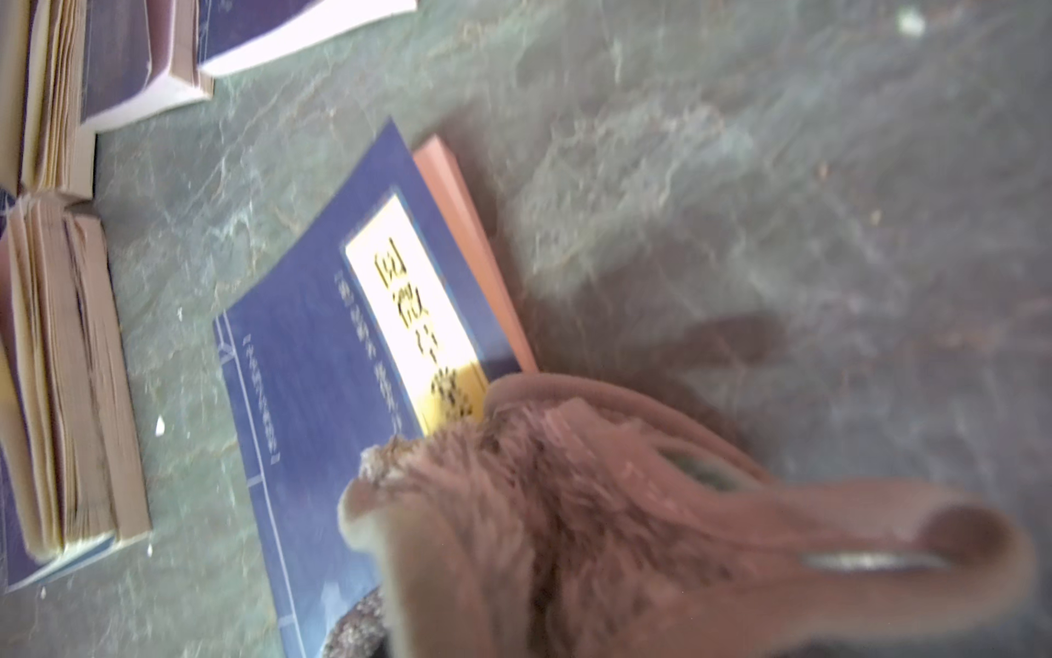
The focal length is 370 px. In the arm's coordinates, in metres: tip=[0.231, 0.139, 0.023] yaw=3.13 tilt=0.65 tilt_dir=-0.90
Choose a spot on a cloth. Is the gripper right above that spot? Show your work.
Cloth: pixel (568, 514)
Spot straight below the gripper: (548, 505)
Gap right in the picture ≈ 0.020 m
Gap up in the picture ≈ 0.017 m (as if seen from straight overhead; perspective puts the point's pixel below the landing spot)
Picture right, in the arm's axes = (cos(yaw), sin(yaw)) = (cos(3.13), sin(3.13)) = (-1.000, 0.012)
Picture up, in the arm's axes = (-sin(yaw), cos(yaw)) = (-0.012, -1.000)
Move = gap right × picture right + gap up × picture up = 0.020 × (-1.000, 0.012) + 0.017 × (-0.012, -1.000) = (-0.020, -0.017) m
Goal = tip + move = (0.231, 0.139) + (-0.020, -0.017) = (0.211, 0.122) m
Distance to move = √((-0.020)² + (-0.017)²) = 0.026 m
Lined up (within 0.02 m)? 0.026 ≥ 0.02, so no
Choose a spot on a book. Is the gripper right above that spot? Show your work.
Book: pixel (319, 366)
Spot straight below the gripper: (548, 505)
Gap right in the picture ≈ -0.087 m
Gap up in the picture ≈ 0.037 m
Picture right, in the arm's axes = (cos(yaw), sin(yaw)) = (cos(3.13), sin(3.13)) = (-1.000, 0.012)
Picture up, in the arm's axes = (-sin(yaw), cos(yaw)) = (-0.012, -1.000)
Move = gap right × picture right + gap up × picture up = -0.087 × (-1.000, 0.012) + 0.037 × (-0.012, -1.000) = (0.087, -0.038) m
Goal = tip + move = (0.231, 0.139) + (0.087, -0.038) = (0.318, 0.101) m
Distance to move = √(0.087² + (-0.038)²) = 0.095 m
Lined up (within 0.02 m)? 0.095 ≥ 0.02, so no
